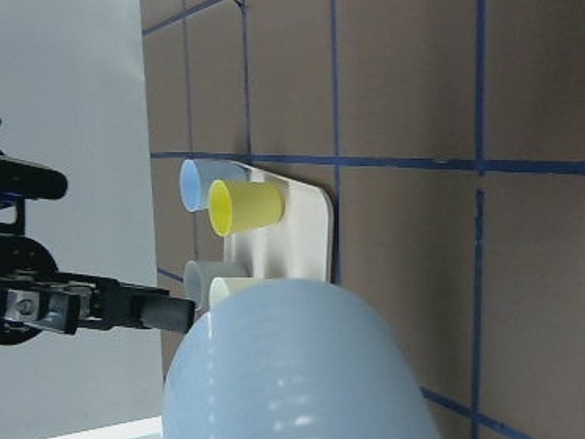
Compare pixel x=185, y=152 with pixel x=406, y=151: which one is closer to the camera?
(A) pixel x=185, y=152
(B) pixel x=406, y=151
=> B
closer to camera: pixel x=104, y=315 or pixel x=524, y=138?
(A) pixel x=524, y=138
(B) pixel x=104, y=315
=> B
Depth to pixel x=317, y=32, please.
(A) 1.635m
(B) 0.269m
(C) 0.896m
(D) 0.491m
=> C
